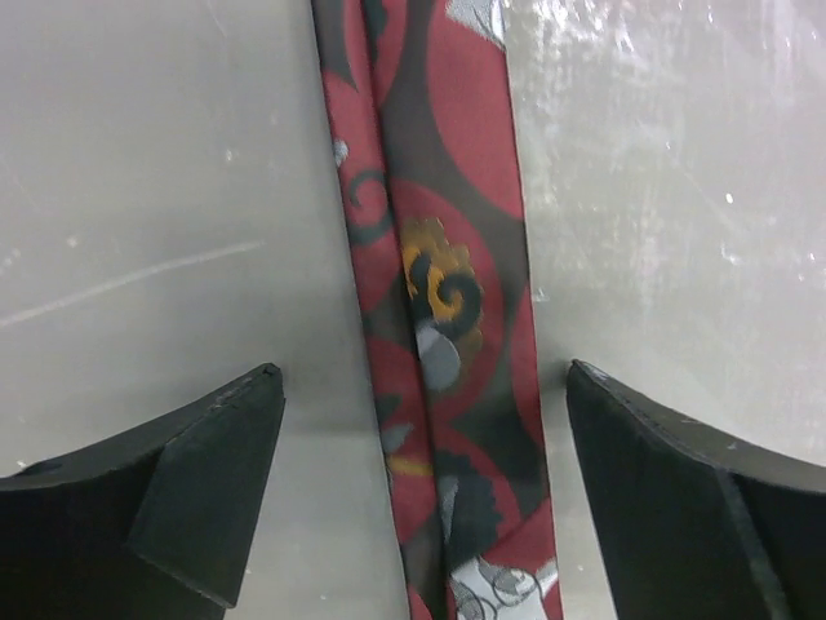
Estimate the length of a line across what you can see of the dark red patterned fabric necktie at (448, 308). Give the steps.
Real size ≈ 4.7 cm
Endpoints: (363, 318), (529, 299)
Apparent size = √((529 - 363)² + (318 - 299)²) = 167 px
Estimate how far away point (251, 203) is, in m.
0.142
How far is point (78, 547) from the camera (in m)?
0.064
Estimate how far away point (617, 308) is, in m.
0.147
